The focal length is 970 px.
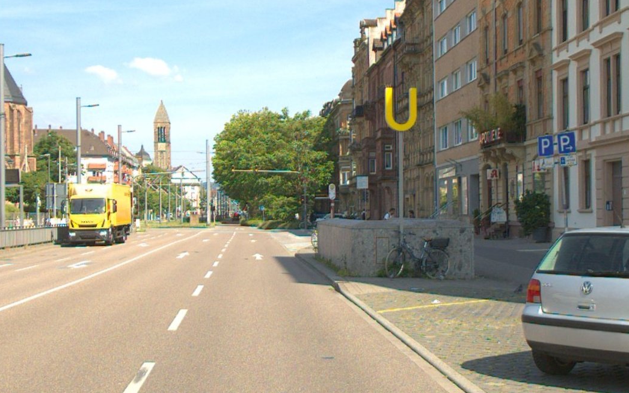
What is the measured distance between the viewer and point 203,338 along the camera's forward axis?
1209 centimetres

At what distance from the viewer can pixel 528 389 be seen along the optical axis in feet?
28.1

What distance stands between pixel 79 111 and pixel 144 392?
186 ft

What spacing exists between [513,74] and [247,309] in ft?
120

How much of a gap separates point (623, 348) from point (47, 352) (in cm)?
597

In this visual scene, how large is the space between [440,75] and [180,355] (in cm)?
5914

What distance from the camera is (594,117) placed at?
38450 mm

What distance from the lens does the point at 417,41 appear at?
78162mm

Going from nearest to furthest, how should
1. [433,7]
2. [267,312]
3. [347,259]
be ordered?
[267,312], [347,259], [433,7]

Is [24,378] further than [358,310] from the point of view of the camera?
No

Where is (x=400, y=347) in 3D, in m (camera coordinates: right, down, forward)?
(1.00, 1.69, 11.40)

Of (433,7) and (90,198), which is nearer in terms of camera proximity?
(90,198)

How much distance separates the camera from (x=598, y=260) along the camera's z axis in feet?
30.8

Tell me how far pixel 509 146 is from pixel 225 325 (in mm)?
36316

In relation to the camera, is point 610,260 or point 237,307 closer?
point 610,260

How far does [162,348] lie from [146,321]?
3.09 meters

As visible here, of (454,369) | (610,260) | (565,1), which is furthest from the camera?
(565,1)

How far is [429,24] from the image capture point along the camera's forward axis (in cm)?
7296

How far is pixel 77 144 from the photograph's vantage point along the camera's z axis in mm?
62811

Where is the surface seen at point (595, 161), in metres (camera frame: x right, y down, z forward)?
(10.93, -1.29, 38.54)

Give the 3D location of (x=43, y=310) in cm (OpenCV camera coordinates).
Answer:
(-434, 173, 1532)

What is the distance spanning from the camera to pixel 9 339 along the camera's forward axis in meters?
11.7

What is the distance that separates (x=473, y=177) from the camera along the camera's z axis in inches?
2366
